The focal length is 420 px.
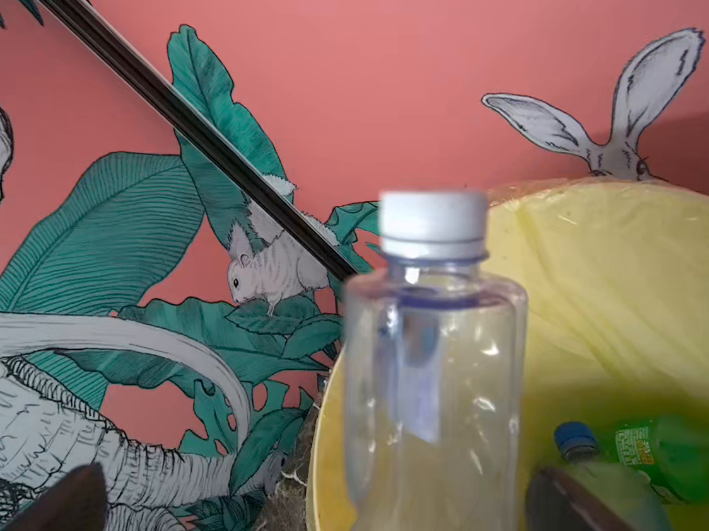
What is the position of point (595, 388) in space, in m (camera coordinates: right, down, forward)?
(0.192, 0.092, 0.372)

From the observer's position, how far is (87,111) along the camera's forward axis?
59.1 centimetres

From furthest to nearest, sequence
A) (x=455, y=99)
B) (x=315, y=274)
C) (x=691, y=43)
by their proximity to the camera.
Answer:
1. (x=315, y=274)
2. (x=455, y=99)
3. (x=691, y=43)

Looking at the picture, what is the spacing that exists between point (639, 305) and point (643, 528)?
145mm

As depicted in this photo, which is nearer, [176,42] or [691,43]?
[691,43]

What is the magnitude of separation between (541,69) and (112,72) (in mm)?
602

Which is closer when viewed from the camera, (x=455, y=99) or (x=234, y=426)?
(x=455, y=99)

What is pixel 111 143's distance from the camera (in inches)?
24.15

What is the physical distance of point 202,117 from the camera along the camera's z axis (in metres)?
0.678

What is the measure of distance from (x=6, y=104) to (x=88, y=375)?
372mm

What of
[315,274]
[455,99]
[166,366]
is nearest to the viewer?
[455,99]

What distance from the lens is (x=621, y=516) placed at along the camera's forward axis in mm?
323

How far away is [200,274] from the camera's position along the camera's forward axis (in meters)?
0.704

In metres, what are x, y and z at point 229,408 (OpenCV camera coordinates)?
(-0.221, 0.231, 0.734)

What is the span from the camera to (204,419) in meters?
0.706

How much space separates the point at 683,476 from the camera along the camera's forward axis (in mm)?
337

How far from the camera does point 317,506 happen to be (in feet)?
0.856

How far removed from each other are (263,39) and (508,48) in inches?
10.94

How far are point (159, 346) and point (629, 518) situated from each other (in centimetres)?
60.6

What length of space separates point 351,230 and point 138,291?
0.368 metres

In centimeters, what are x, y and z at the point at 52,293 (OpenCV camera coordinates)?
(-42.9, 3.6, 56.3)

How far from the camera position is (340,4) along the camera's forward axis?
408 mm

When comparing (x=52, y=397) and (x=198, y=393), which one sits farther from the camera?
(x=198, y=393)
